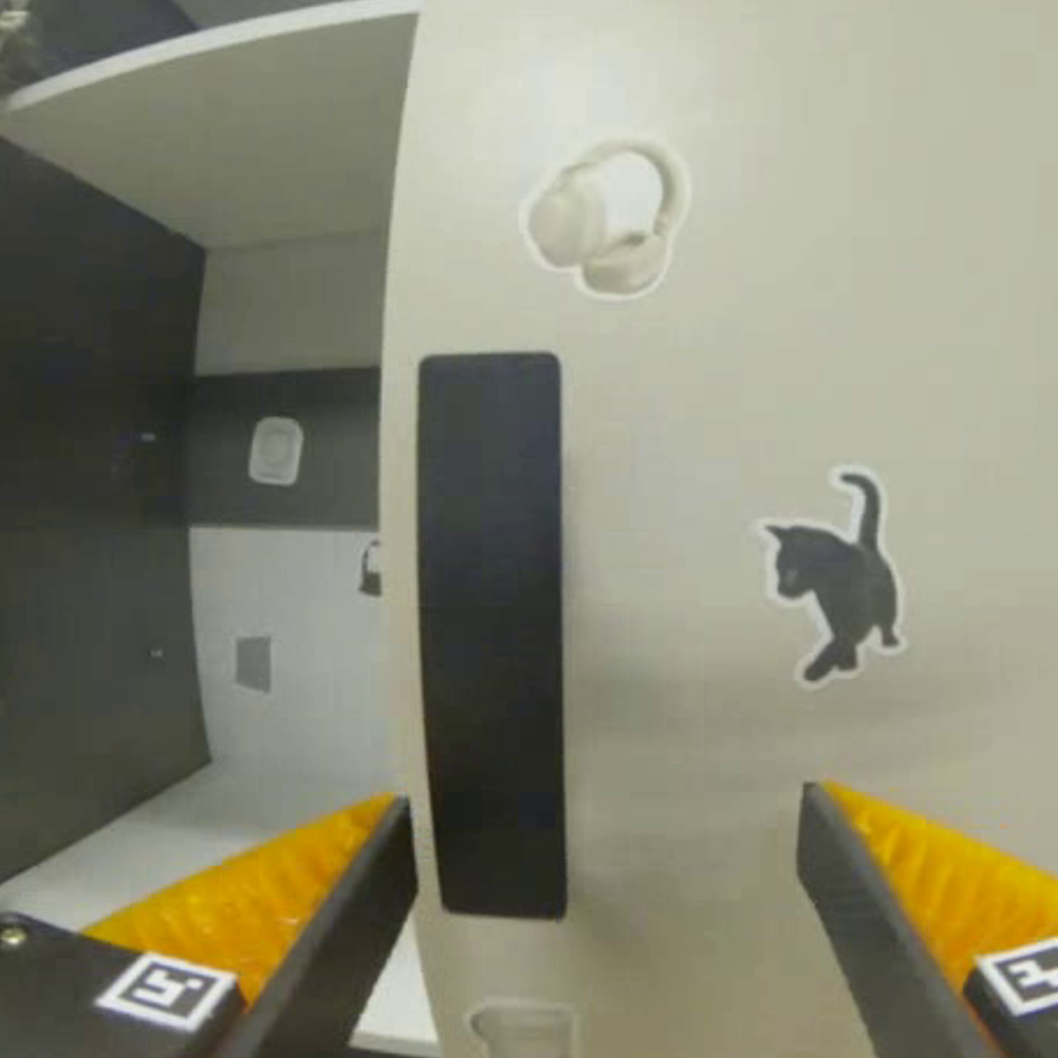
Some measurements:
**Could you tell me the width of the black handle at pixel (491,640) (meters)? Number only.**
0.029

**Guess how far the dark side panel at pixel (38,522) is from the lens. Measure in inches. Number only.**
12.1

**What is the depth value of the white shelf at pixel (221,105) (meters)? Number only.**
0.278

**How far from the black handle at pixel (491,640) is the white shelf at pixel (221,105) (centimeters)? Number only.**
32.5

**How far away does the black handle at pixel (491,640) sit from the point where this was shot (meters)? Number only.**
0.143

